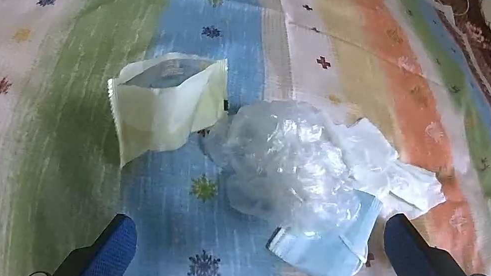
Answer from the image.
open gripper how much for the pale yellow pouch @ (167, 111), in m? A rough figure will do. It's about 0.06m across.
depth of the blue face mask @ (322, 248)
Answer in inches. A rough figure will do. About 9in.
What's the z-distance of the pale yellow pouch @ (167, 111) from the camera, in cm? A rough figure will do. Close to 19cm.
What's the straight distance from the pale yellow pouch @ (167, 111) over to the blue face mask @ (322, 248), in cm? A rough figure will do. Approximately 15cm.
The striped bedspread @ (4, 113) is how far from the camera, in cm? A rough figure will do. 18cm.
